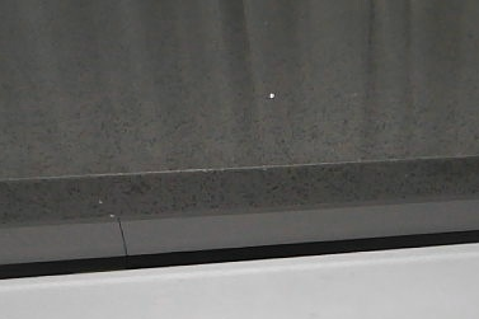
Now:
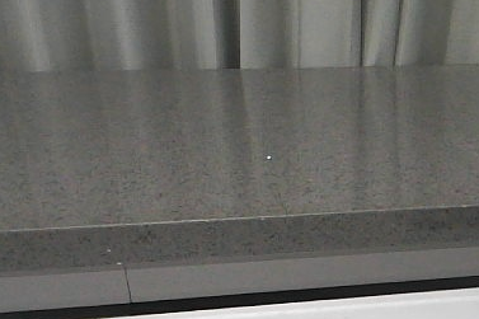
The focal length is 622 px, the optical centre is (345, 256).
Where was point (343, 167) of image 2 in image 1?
[352, 108]
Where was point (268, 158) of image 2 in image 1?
[271, 97]
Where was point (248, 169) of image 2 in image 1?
[249, 110]
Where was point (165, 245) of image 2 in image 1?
[161, 197]
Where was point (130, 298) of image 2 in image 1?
[125, 250]
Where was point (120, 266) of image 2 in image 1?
[112, 218]
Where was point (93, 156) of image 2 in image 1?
[82, 93]
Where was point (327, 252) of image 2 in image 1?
[334, 204]
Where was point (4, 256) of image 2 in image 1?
out of view
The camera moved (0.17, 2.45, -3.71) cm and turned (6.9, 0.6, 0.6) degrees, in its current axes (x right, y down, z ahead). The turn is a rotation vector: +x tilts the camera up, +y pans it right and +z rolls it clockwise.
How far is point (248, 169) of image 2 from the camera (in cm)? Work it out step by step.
Same point in image 1: (249, 110)
Lens distortion: small
With the camera's turn undone = (249, 110) rotated by (-6.9, -0.6, -0.6) degrees = (243, 188)
Shift in y = 188 − 169 = 19 px
Pixels from centre = 188 − 256 = -68 px
Depth = (focal length × move down − pixels from centre × move ahead) ÷ shift = (622 × 2.45 − (-68) × (-3.71)) ÷ 19 = (1523.9 − 252.28) ÷ 19 = 1271.62 ÷ 19 = 66.9 cm
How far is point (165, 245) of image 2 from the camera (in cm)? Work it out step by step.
Same point in image 1: (161, 197)
Lens distortion: small
With the camera's turn undone = (161, 197) rotated by (-6.9, -0.6, -0.6) degrees = (154, 274)
Shift in y = 274 − 245 = 29 px
Pixels from centre = 274 − 256 = 18 px
Depth = (focal length × move down − pixels from centre × move ahead) ÷ shift = (622 × 2.45 − 18 × (-3.71)) ÷ 29 = (1523.9 − (-66.78)) ÷ 29 = 1590.68 ÷ 29 = 54.9 cm
